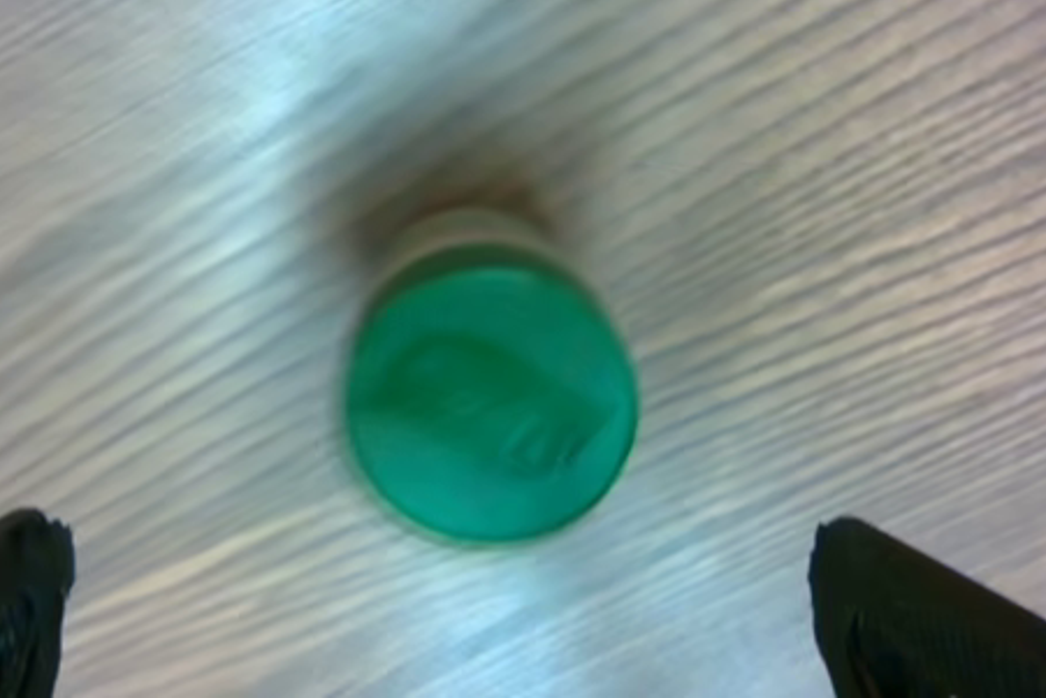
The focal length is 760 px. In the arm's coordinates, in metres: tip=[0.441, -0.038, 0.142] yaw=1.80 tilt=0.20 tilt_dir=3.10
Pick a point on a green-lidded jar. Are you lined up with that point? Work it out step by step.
Green-lidded jar: pixel (490, 395)
Going straight down, the gripper lands at: (439, 369)
Error right in the image ≈ 0.011 m
Error up in the image ≈ -0.006 m
Image right, in the arm's axes = (cos(yaw), sin(yaw)) = (cos(1.80), sin(1.80)) = (-0.227, 0.974)
Image up, in the arm's axes = (-sin(yaw), cos(yaw)) = (-0.974, -0.227)
Move = error right × image right + error up × image up = 0.011 × (-0.227, 0.974) + (-0.006) × (-0.974, -0.227) = (0.003, 0.012) m
Goal = tip + move = (0.441, -0.038) + (0.003, 0.012) = (0.444, -0.026) m
Length of the move = √(0.003² + 0.012²) = 0.012 m
Lined up (within 0.02 m)? 0.012 < 0.02, so yes
